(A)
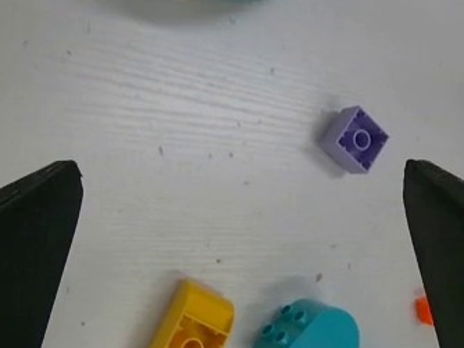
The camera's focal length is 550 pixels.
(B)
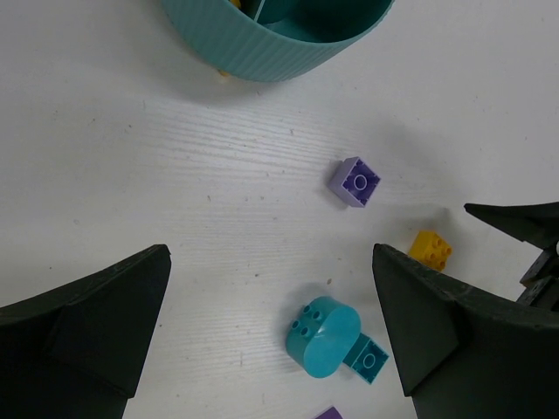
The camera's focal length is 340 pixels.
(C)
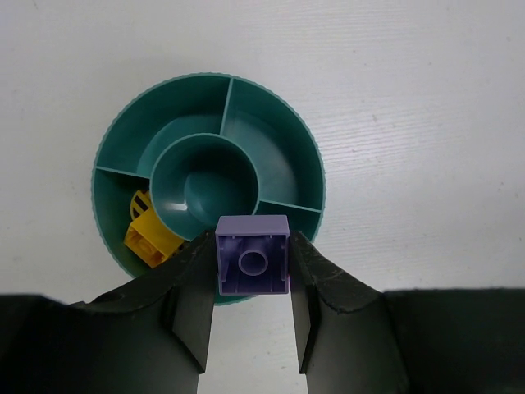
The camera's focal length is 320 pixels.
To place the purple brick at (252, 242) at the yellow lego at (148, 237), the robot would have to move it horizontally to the left in the image.
